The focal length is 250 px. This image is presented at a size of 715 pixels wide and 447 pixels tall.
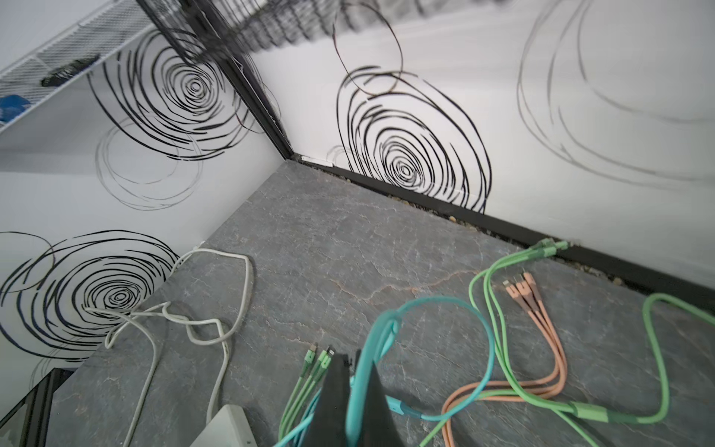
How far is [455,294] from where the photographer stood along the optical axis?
0.31 metres

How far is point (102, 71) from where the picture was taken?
1.584 ft

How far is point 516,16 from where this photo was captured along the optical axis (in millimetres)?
210

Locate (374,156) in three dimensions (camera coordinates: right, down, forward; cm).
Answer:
(4.9, -12.1, 50.0)

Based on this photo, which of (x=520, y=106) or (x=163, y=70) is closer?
(x=520, y=106)

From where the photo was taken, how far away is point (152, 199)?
1.958ft

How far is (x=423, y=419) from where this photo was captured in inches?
10.04

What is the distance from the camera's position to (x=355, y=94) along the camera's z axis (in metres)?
0.42

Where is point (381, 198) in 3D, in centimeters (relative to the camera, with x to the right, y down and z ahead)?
(5.9, -4.0, 46.7)

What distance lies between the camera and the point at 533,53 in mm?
219

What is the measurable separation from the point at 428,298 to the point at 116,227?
0.69m

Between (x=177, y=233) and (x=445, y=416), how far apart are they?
69.5cm

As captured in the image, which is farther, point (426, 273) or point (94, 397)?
point (94, 397)

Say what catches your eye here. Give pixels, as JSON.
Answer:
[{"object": "orange cable", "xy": [544, 332]}, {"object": "green cable", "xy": [580, 409]}, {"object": "teal cable", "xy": [439, 300]}]

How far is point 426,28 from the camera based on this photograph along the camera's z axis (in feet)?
0.88

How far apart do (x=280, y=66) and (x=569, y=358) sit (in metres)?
0.63

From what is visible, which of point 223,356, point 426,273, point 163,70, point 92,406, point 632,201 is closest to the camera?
point 632,201

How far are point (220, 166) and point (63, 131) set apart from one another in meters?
0.28
